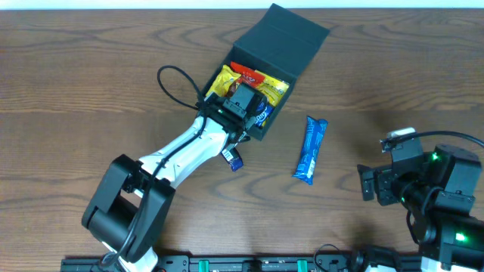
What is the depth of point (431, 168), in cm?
51.0
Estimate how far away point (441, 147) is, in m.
0.509
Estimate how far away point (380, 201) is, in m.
0.619
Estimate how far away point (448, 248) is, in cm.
43.6
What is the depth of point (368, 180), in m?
0.626
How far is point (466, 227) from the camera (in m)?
0.443
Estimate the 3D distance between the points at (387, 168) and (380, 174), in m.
0.023
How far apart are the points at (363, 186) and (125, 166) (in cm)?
41.6
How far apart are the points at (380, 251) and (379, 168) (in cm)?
19.8
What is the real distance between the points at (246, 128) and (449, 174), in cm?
43.2
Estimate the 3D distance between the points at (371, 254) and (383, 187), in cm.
16.8
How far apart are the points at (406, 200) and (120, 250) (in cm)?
44.4
